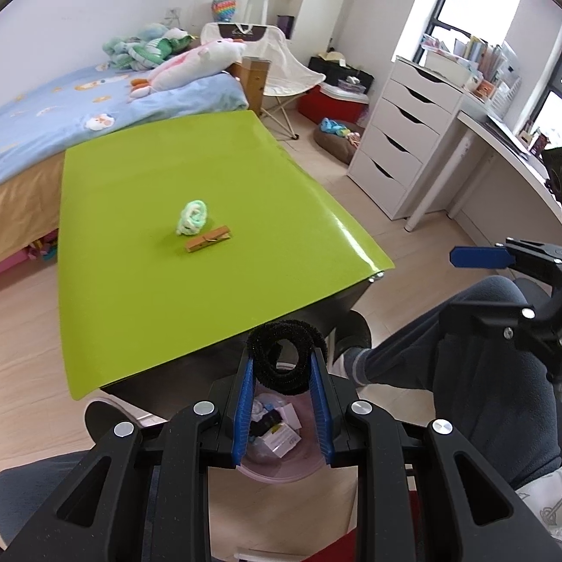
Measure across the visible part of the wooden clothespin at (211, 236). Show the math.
True size ≈ 6.2 cm
Edges: (185, 247), (230, 230)
Apparent size = sqrt((230 - 185)^2 + (247 - 230)^2) = 48 px
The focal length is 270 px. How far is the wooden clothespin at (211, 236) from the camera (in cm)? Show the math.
Distance from the camera = focal length * true size / apparent size = 270 * 6.2 / 48 = 34.9 cm
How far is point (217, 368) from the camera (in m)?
0.36
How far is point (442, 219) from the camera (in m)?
1.26
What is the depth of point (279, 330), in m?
0.12
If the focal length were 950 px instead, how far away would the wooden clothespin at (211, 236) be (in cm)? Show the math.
Distance from the camera = focal length * true size / apparent size = 950 * 6.2 / 48 = 122.7 cm
